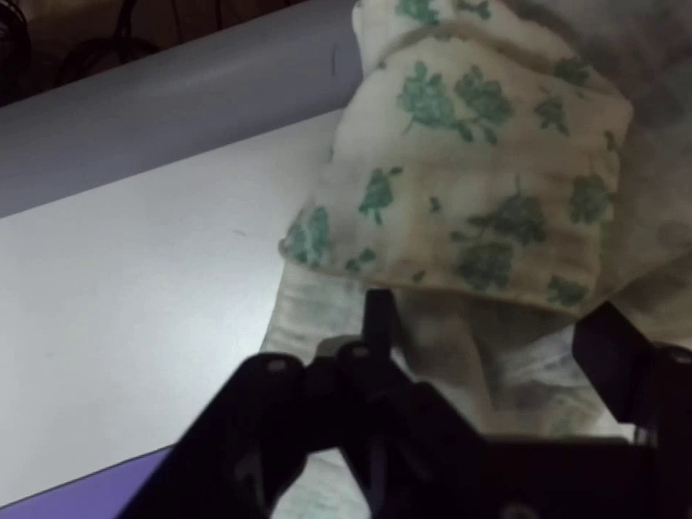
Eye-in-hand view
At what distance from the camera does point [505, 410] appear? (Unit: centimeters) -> ~16.5 cm
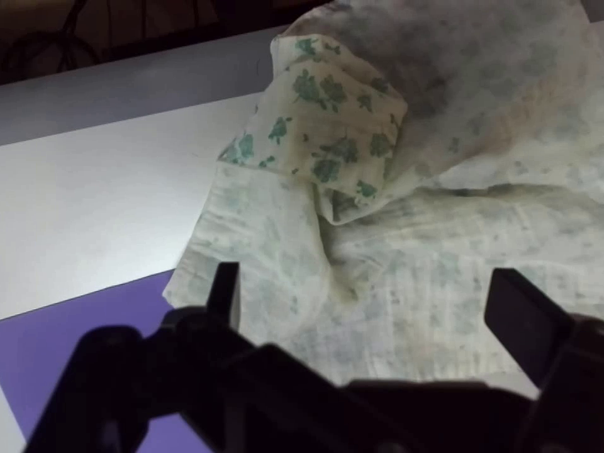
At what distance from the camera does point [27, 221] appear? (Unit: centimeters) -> ~27.5 cm
